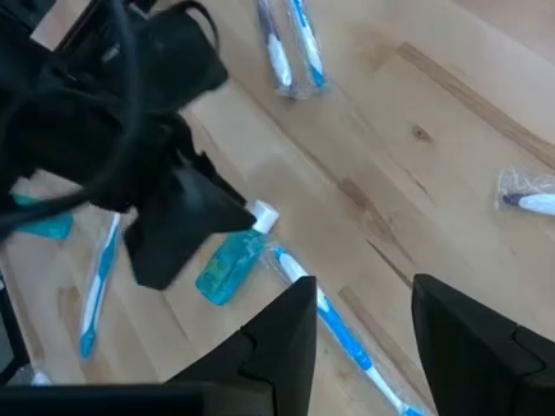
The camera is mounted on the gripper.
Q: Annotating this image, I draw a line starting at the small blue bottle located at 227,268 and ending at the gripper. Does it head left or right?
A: right
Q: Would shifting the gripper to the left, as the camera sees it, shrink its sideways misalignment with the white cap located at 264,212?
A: yes
